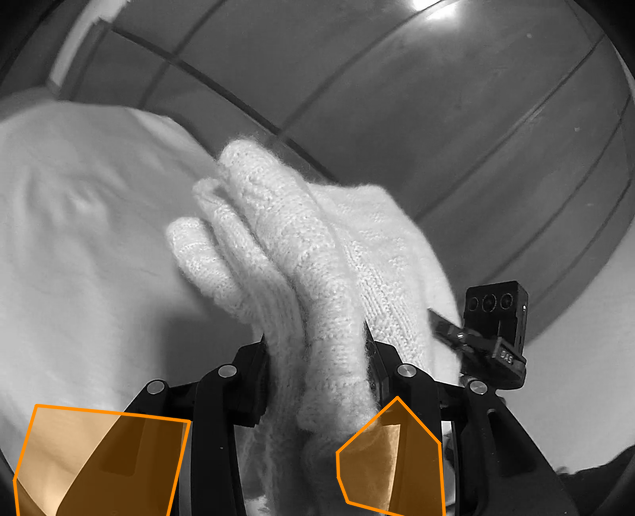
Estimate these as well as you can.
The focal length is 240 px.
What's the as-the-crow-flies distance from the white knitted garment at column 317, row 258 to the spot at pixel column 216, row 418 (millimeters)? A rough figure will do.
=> 68
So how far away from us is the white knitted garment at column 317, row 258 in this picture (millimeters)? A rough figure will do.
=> 97
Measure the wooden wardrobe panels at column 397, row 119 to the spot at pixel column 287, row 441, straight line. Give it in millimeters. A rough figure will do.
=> 559
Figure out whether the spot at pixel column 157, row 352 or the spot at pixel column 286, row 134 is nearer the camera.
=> spot at pixel column 157, row 352
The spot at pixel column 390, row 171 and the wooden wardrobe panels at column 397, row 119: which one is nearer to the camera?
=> wooden wardrobe panels at column 397, row 119
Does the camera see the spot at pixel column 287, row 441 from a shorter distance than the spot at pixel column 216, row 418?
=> no
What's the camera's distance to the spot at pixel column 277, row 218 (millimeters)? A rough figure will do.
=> 101
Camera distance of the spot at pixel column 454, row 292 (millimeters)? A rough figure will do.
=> 752
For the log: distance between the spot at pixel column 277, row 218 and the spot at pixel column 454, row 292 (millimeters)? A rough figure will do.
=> 823
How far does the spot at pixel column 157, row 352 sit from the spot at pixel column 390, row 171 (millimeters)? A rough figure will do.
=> 548
